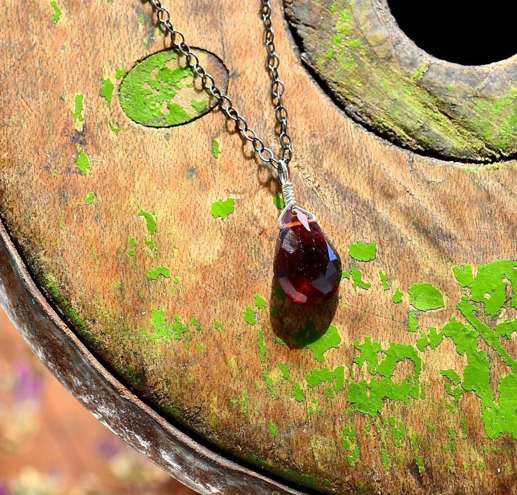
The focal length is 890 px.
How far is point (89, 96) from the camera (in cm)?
16.3
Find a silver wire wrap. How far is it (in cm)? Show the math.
Pixel: (288, 194)
Opposite edges: (280, 160), (283, 227)
Size in pixels = sqrt((283 - 280)^2 + (227 - 160)^2) = 67 px
True size: about 1.2 cm
Distance = focal length * true size / size in pixels = 890 * 1.2 / 67 = 15.9 cm
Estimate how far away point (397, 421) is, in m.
0.157
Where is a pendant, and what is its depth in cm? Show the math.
Pixel: (304, 254)
Opposite edges: (281, 175), (317, 301)
Size in pixels = sqrt((317 - 281)^2 + (301 - 175)^2) = 131 px
True size: about 2.3 cm
Distance = focal length * true size / size in pixels = 890 * 2.3 / 131 = 15.6 cm
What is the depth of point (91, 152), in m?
0.162
